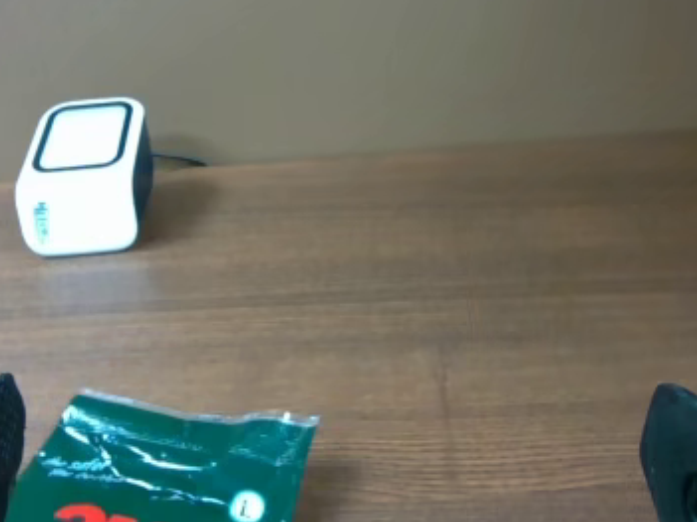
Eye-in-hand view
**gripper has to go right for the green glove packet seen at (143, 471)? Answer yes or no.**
No

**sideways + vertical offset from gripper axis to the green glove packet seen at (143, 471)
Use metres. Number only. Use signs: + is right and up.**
[-0.087, -0.170]

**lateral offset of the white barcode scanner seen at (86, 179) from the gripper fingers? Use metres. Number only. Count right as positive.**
-0.192

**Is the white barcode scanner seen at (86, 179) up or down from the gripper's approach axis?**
down

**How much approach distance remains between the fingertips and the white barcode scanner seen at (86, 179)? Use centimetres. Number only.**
37.5

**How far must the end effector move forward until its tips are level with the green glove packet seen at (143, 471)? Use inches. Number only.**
5.4

